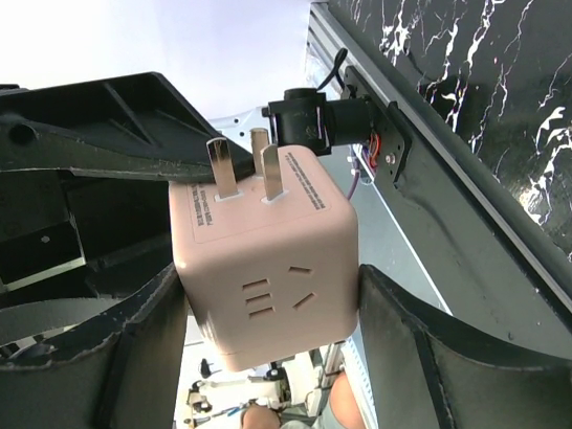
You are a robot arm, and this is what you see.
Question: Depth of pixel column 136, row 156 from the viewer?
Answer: About 6 inches.

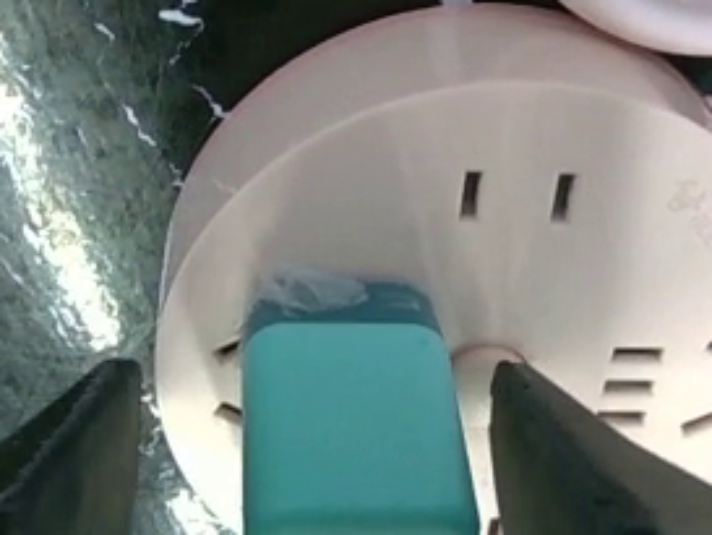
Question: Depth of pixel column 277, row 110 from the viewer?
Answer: About 6 inches.

